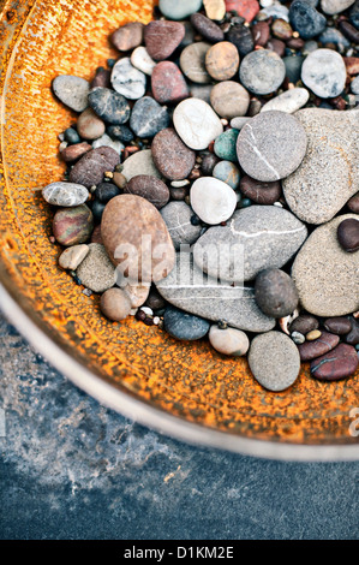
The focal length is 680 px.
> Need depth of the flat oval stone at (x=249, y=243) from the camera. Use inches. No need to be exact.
The flat oval stone at (x=249, y=243) sits about 18 in away.
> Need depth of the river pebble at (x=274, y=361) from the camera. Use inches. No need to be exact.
The river pebble at (x=274, y=361) sits about 17 in away.
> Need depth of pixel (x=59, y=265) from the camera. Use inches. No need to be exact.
Pixel (x=59, y=265) sits about 17 in away.
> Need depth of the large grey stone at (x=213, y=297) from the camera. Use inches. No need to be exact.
The large grey stone at (x=213, y=297) sits about 18 in away.
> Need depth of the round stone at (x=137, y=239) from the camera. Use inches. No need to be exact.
The round stone at (x=137, y=239) sits about 17 in away.
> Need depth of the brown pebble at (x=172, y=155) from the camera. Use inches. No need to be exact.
The brown pebble at (x=172, y=155) sits about 18 in away.
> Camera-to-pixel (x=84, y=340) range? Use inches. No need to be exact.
16 in, roughly.
